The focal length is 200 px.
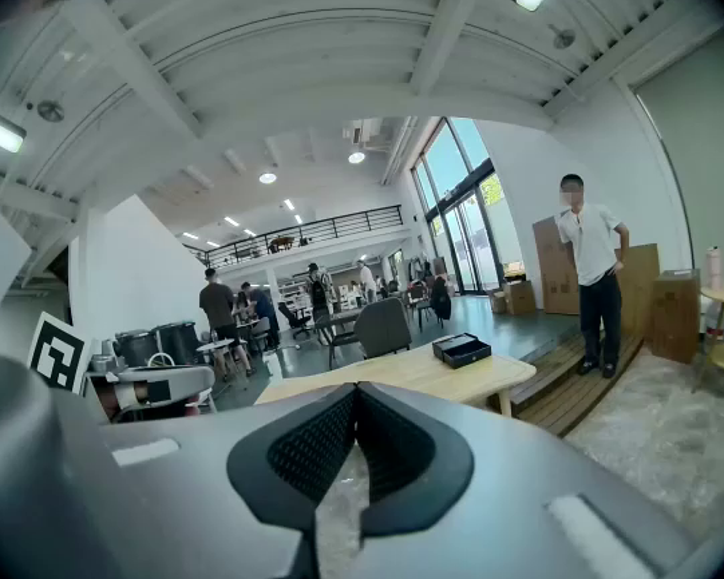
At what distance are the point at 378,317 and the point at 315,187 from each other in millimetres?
6302

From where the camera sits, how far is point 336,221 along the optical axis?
6489 mm

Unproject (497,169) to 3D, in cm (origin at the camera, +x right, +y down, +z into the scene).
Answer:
(217.8, -193.3, 260.6)

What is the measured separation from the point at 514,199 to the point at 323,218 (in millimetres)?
5445

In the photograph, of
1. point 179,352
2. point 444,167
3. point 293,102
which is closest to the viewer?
point 293,102

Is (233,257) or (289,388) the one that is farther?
(233,257)

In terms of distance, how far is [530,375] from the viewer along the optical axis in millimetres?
664

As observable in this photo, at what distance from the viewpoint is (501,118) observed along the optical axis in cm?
143.7

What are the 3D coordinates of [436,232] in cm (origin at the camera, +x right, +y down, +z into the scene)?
(218.2, -167.4, 556.7)

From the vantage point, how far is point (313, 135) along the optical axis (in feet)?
16.12

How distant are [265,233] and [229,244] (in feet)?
4.44

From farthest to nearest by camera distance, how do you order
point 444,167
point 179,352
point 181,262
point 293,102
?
point 444,167 > point 181,262 > point 179,352 > point 293,102

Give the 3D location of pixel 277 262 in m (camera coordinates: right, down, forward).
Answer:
(-2.735, -0.864, 6.253)

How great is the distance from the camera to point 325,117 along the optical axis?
1256mm

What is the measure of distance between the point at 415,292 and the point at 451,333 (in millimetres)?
1437

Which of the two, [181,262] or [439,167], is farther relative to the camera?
[439,167]

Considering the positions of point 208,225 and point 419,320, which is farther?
point 208,225

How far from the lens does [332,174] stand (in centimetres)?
632.4

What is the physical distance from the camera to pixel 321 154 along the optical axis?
5811 mm

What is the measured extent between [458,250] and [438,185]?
1.85 m

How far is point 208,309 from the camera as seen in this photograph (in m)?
2.57

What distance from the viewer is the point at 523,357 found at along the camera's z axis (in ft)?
4.92

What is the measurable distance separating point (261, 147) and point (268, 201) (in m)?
1.74
